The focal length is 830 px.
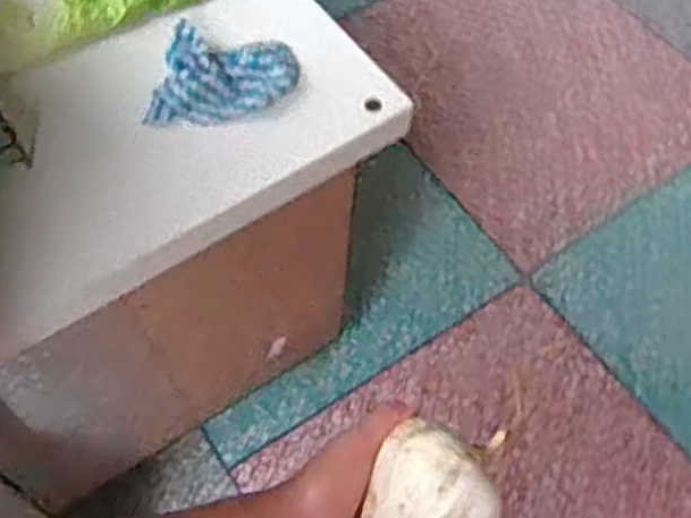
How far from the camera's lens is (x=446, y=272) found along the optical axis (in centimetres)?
169.9

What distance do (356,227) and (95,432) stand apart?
64.8 centimetres

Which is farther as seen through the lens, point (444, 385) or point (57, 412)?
point (444, 385)

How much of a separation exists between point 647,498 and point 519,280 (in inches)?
17.34

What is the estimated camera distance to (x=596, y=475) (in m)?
1.54

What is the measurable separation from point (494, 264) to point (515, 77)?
50.3 centimetres

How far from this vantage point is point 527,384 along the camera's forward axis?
5.237 feet

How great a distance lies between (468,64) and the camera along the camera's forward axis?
6.437 ft

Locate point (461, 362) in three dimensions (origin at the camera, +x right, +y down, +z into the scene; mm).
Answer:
(214, 191, 1620)

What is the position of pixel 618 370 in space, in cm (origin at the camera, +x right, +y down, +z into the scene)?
(50.7, 20.3, 164.0)

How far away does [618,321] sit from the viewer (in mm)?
1686

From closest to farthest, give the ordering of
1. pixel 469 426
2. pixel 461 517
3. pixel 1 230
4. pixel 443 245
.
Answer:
1. pixel 461 517
2. pixel 1 230
3. pixel 469 426
4. pixel 443 245

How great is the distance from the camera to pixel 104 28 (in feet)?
2.94

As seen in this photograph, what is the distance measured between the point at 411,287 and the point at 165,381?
1.682 feet

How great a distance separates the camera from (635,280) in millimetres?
1733

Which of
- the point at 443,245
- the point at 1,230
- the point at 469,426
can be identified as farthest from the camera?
the point at 443,245

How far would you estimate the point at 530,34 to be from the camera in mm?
2030

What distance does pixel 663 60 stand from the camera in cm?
202.3

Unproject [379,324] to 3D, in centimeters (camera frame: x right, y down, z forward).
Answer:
(6.3, 12.5, 164.1)

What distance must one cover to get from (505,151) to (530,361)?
0.48 m

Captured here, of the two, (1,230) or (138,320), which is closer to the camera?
(1,230)

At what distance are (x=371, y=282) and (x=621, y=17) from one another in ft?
3.26

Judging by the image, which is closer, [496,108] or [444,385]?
[444,385]
